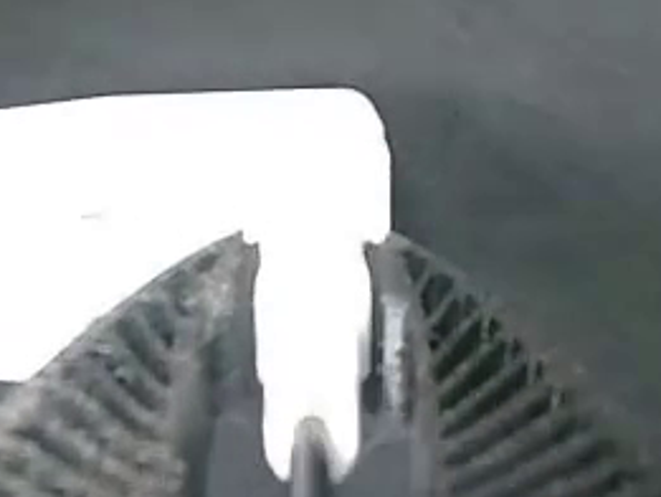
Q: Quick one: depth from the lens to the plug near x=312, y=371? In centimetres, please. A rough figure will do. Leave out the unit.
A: 12
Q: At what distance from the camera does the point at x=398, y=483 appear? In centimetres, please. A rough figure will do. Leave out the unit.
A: 15
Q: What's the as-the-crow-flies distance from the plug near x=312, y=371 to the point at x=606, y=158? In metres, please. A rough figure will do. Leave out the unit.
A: 0.04
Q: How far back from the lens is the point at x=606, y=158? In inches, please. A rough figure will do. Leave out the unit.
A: 5
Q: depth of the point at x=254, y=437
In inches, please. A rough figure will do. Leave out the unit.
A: 6
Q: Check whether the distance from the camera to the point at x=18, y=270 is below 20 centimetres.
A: yes
